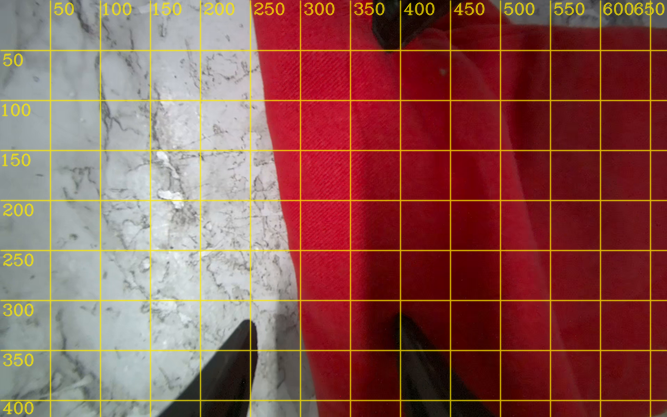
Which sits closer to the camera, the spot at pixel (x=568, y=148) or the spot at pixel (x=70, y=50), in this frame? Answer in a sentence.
Between the spot at pixel (x=568, y=148) and the spot at pixel (x=70, y=50), the one closer to the camera is the spot at pixel (x=70, y=50).
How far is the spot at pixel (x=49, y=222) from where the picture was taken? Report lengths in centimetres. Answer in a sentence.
Looking through the camera, the spot at pixel (x=49, y=222) is about 10.4cm away.
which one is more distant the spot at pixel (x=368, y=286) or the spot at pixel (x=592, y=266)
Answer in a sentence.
For the spot at pixel (x=368, y=286) versus the spot at pixel (x=592, y=266), the deeper object is the spot at pixel (x=592, y=266).
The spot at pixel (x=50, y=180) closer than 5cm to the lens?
No.
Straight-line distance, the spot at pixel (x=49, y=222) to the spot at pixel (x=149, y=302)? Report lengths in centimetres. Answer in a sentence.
Measured in 3D, the distance from the spot at pixel (x=49, y=222) to the spot at pixel (x=149, y=302) is 5.4cm.
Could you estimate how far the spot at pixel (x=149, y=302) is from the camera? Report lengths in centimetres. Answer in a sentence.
The spot at pixel (x=149, y=302) appears at a camera distance of 11.1cm.
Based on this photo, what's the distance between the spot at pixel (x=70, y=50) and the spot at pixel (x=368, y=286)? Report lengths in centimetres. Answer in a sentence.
The distance of the spot at pixel (x=70, y=50) from the spot at pixel (x=368, y=286) is about 16.8cm.
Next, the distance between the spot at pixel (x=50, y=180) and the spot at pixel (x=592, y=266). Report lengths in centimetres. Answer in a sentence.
The distance of the spot at pixel (x=50, y=180) from the spot at pixel (x=592, y=266) is about 27.7cm.
